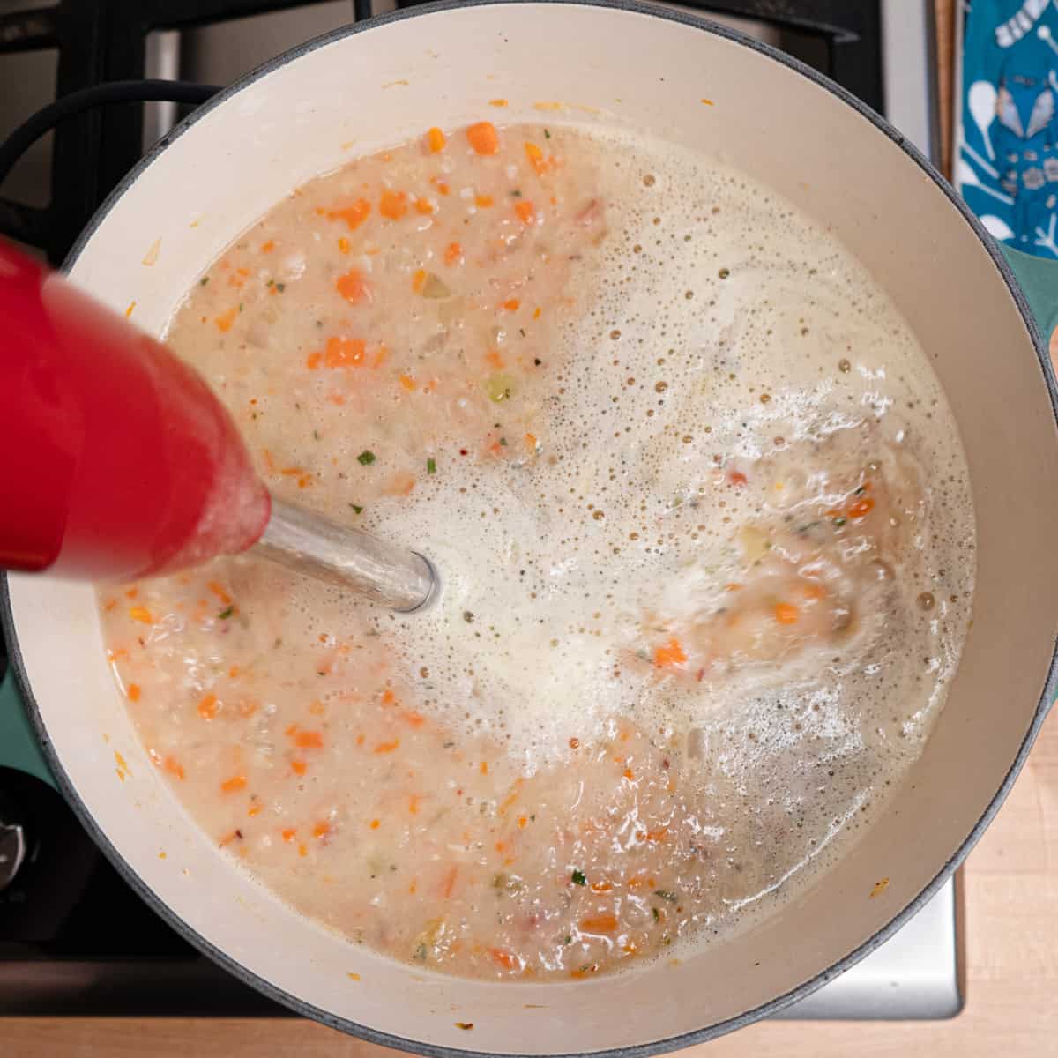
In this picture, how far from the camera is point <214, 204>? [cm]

~47.7 centimeters.

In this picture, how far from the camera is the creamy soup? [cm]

~47.1 centimeters.

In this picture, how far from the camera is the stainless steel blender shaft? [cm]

~40.3 centimeters.

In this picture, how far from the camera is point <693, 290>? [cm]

~47.8 centimeters.

